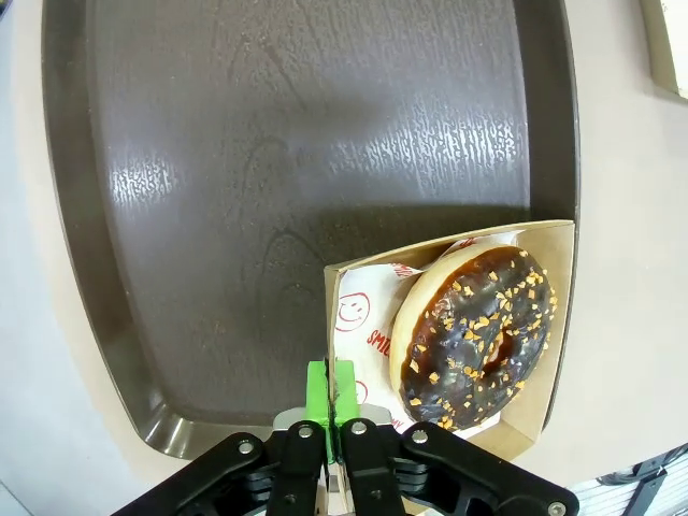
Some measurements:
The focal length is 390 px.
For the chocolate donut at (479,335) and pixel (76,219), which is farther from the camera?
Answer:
pixel (76,219)
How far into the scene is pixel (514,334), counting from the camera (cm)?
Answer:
16.2
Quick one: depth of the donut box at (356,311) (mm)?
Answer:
156
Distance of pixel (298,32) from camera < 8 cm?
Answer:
no
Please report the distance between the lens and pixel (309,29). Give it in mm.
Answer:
171
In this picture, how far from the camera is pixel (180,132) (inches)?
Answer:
7.6
